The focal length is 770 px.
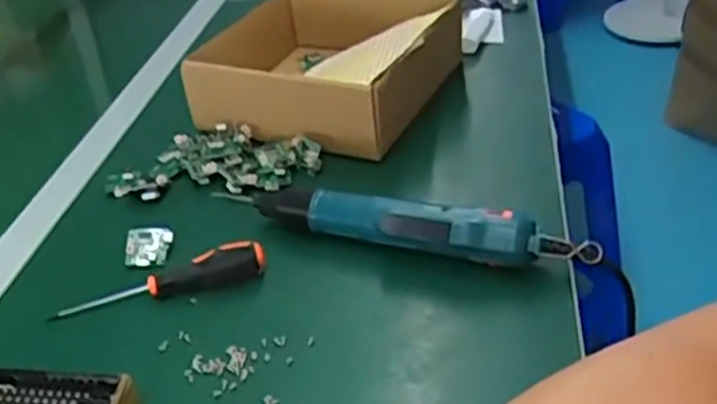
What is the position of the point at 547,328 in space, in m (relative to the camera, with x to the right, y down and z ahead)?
(0.116, 0.077, 0.487)

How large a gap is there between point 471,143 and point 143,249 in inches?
11.30

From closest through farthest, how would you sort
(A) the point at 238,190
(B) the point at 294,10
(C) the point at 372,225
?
(C) the point at 372,225
(A) the point at 238,190
(B) the point at 294,10

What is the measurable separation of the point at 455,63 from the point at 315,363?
0.406 m

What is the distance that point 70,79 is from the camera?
1.631 metres

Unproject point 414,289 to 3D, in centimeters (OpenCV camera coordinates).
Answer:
(3.7, 5.8, 51.9)

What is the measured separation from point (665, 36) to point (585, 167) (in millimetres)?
1712

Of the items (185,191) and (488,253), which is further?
(185,191)

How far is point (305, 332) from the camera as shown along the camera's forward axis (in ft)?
1.601

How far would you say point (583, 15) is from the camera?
2.675 m

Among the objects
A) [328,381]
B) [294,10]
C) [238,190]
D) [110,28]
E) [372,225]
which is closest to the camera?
[328,381]

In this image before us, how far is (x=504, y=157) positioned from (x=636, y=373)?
1.130 ft

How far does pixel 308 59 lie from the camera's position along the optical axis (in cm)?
81.1

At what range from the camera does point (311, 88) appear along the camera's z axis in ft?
2.051

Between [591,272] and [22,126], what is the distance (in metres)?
1.493

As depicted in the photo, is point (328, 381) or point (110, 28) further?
point (110, 28)

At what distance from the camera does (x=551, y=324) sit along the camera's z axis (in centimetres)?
48.9

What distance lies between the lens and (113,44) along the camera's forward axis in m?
1.685

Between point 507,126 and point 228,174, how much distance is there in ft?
0.810

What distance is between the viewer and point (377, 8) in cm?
80.7

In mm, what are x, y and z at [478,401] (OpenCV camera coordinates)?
(66, 110, 438)

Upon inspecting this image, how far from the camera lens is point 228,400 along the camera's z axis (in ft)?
1.466
